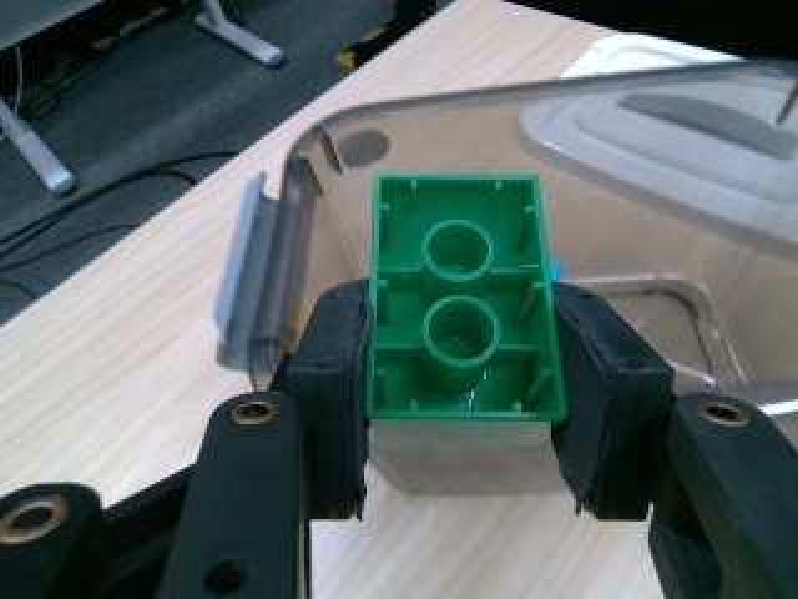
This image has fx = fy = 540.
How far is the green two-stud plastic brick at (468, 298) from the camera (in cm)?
9.5
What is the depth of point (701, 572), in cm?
6.2
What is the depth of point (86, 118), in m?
1.736
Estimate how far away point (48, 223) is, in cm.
144.4
